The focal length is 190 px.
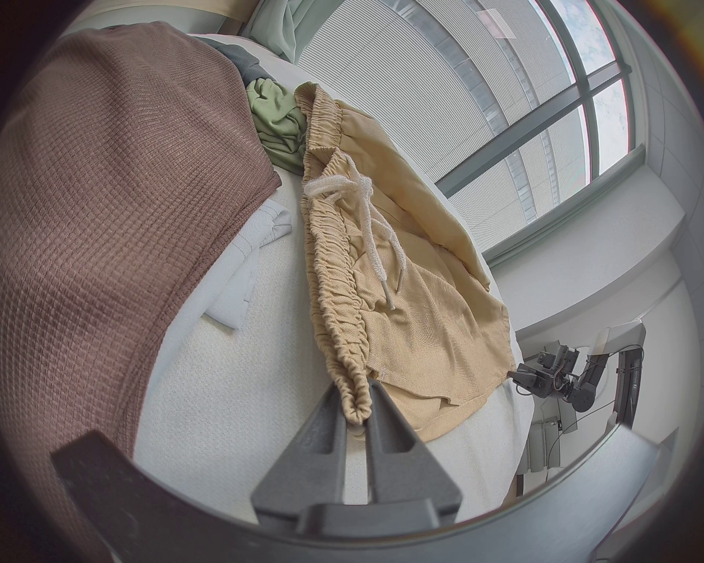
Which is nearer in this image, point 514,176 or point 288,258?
point 288,258

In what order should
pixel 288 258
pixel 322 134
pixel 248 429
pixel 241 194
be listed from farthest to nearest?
pixel 322 134 > pixel 288 258 > pixel 241 194 > pixel 248 429

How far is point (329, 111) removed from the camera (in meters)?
0.14

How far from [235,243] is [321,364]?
0.08m

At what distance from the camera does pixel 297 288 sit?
110 millimetres

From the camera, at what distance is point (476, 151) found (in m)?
1.05

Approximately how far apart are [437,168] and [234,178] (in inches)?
59.56

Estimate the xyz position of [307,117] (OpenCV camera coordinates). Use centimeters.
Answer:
(-4.4, -16.1, 14.6)

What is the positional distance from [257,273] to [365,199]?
0.277ft

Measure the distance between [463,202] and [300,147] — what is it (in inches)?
62.40

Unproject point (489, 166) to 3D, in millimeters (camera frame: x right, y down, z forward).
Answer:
(983, -828, 1035)

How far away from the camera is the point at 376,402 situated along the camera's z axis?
0.07 metres

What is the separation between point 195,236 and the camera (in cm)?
5.9

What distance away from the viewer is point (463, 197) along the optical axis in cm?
127.8

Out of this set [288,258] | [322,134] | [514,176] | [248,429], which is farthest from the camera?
[514,176]

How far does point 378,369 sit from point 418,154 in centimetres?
140.9

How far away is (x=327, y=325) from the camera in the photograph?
0.09 metres

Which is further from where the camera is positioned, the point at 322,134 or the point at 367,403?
the point at 322,134

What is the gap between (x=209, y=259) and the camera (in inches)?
2.53

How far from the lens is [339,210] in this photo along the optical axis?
132 millimetres

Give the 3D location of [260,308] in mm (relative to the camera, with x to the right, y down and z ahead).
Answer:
(-46, 13, 90)

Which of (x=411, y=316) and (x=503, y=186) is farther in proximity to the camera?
(x=503, y=186)

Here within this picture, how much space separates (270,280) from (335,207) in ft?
0.23
